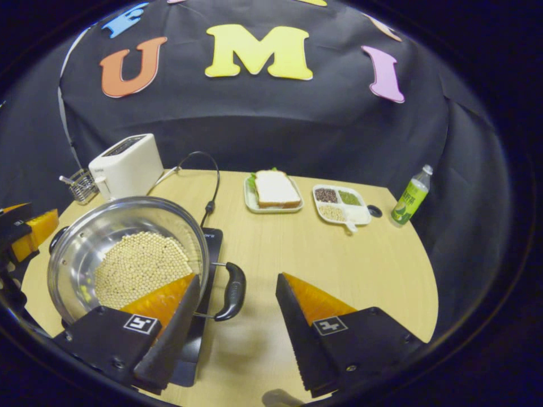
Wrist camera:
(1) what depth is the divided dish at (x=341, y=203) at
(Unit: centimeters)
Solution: 49.2 centimetres.
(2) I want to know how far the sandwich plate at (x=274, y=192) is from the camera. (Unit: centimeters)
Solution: 45.8 centimetres.
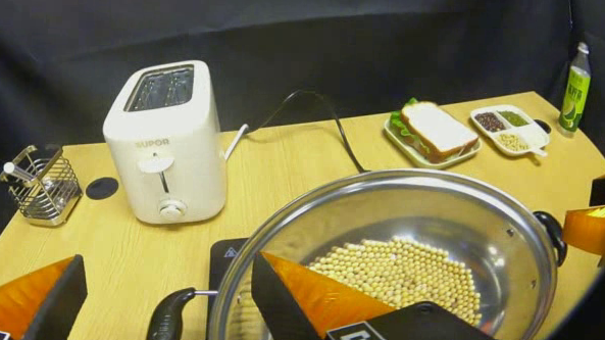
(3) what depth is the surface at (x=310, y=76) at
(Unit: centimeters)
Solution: 61.1 centimetres.
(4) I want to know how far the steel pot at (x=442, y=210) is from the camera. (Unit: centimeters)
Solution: 29.6 centimetres.
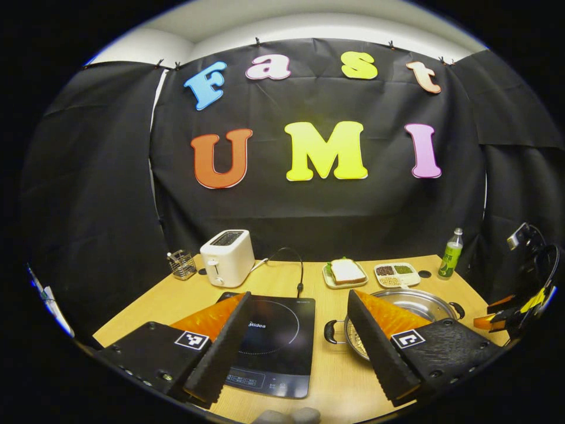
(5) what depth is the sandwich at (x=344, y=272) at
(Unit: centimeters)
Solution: 55.4 centimetres.
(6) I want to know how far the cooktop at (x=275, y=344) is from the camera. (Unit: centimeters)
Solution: 28.6 centimetres.
